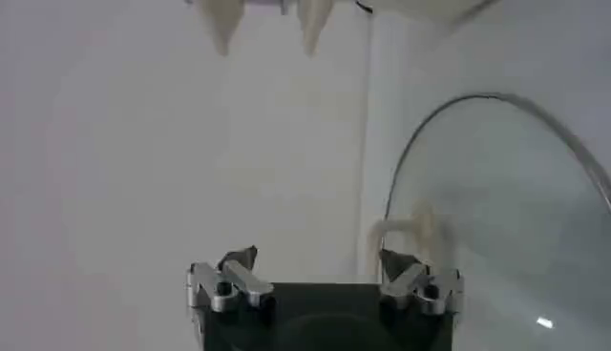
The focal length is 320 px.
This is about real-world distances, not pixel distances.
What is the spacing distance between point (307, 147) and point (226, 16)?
330 mm

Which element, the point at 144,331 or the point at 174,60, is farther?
the point at 144,331

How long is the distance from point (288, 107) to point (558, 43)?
38.1 centimetres

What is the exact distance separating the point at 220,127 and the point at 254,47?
0.138 m

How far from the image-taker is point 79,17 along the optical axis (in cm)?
46.6

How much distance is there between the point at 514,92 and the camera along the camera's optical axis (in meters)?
0.201

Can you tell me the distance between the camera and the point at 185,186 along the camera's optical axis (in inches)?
19.95

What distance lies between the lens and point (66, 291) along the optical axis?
1.656 feet

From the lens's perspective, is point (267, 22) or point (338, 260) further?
point (338, 260)

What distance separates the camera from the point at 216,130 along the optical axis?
0.502m

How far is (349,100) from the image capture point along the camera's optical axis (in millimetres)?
523

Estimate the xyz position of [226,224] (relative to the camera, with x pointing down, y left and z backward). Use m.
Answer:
(0.080, 0.127, -0.521)

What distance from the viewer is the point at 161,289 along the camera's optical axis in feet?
1.708

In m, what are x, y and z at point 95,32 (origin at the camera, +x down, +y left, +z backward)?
(-0.216, 0.312, -0.470)

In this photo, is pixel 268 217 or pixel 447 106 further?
pixel 268 217

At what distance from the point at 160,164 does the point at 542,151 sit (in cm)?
48.5

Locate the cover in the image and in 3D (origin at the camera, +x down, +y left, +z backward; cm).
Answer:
(497,210), at (2.3, -13.0, -20.9)

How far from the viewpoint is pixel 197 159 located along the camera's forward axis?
0.504 meters
